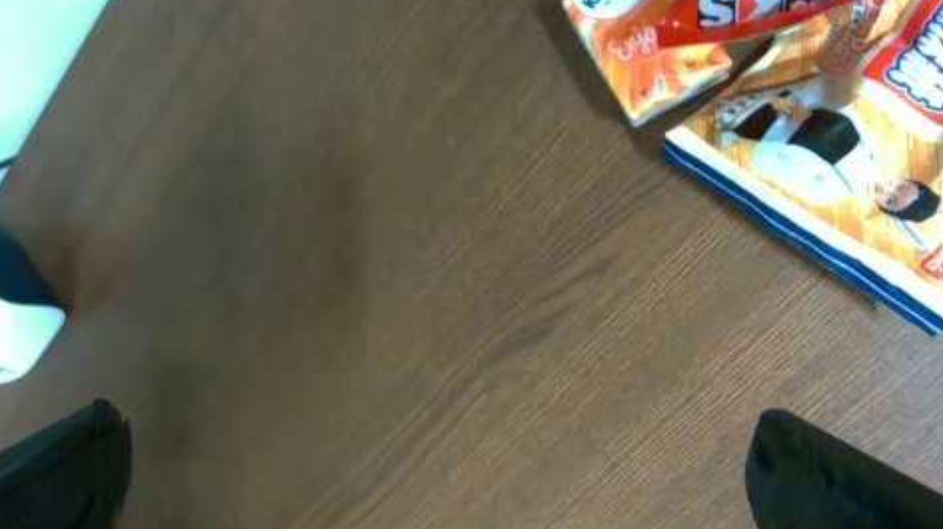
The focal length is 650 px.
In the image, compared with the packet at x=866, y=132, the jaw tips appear lower.
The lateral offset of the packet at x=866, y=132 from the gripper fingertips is 18 centimetres to the right.
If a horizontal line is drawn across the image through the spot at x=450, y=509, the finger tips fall above it.
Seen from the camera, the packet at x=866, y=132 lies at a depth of 26 centimetres.
